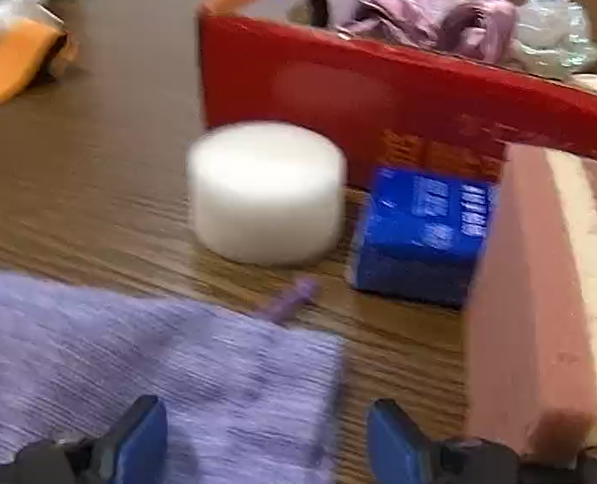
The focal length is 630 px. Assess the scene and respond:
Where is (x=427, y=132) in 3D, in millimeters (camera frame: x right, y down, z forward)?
(51, -44, 245)

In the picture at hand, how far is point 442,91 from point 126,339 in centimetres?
14.8

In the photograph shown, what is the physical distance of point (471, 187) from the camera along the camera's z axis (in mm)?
233

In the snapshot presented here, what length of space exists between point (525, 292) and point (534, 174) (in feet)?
0.14

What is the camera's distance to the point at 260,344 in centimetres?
17.2

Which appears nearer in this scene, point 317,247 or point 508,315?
point 508,315

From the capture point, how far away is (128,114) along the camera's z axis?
0.33 m

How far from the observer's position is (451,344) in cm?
20.4

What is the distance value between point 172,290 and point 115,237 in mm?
41

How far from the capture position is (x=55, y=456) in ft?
0.29

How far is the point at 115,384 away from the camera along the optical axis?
0.15 metres

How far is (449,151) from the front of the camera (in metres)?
0.25

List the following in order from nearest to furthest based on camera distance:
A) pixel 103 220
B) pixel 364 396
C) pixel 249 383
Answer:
pixel 249 383 → pixel 364 396 → pixel 103 220

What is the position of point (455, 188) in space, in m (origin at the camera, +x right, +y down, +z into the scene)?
(0.058, -0.020, 0.231)

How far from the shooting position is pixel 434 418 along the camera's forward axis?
0.587ft

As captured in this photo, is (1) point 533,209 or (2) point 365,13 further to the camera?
(2) point 365,13

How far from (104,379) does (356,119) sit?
151 millimetres
